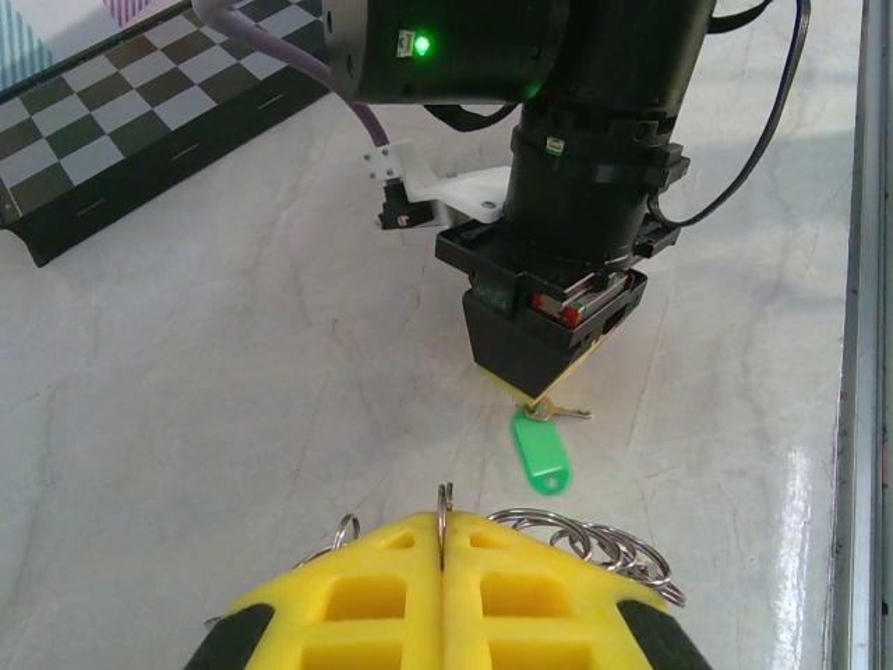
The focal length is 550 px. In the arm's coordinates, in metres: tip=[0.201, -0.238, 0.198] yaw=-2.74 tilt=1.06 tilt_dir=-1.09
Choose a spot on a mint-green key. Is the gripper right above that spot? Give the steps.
Mint-green key: at (540, 455)
Where the gripper would land: (501, 643)
Offset right in the image ≈ 0.026 m
Offset up in the image ≈ 0.084 m
Image right, in the arm's axes = (cos(yaw), sin(yaw)) = (cos(-2.74), sin(-2.74)) = (-0.920, -0.391)
Image up, in the arm's axes = (-sin(yaw), cos(yaw)) = (0.391, -0.920)
Move = offset right · image right + offset up · image up = 0.026 · (-0.920, -0.391) + 0.084 · (0.391, -0.920) = (0.009, -0.087) m
New position = tip + move = (0.201, -0.238) + (0.009, -0.087) = (0.210, -0.325) m
Length of the move = √(0.009² + (-0.087)²) = 0.087 m
Lined up (within 0.02 m)? 0.087 ≥ 0.02, so no
